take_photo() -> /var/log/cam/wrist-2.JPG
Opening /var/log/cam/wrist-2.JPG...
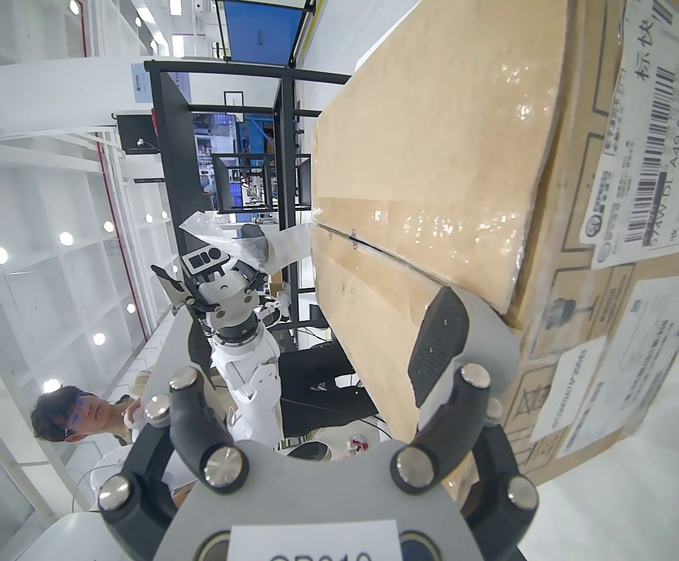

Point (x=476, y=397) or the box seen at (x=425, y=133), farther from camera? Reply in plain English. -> The box seen at (x=425, y=133) is further away.
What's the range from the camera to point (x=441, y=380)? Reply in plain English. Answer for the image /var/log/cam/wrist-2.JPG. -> Estimated at 7.0 centimetres.
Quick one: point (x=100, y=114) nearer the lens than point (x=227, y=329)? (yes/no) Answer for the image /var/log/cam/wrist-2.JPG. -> No.
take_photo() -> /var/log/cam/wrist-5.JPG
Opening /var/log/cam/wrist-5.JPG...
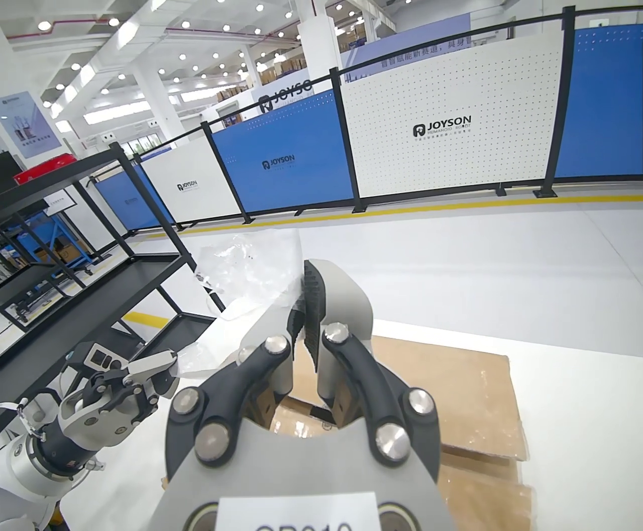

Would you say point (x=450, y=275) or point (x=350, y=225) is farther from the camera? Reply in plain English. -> It would be point (x=350, y=225).
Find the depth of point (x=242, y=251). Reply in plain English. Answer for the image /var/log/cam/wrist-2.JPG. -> It's roughly 31.3 centimetres from the lens.
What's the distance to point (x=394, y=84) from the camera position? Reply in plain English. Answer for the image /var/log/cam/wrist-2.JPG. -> It's about 12.5 centimetres away.
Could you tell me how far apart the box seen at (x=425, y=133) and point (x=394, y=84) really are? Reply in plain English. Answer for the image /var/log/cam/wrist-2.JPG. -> About 3.8 centimetres.
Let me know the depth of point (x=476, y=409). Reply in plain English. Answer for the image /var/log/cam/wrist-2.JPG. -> Roughly 6.0 centimetres.
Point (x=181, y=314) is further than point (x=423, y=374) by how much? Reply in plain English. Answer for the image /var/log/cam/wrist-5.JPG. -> Just about 81.3 centimetres.
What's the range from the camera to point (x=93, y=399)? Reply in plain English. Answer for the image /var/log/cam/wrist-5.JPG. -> Around 22.9 centimetres.
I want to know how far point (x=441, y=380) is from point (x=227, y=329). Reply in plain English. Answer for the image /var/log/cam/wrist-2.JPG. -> Straight line: 30.7 centimetres.
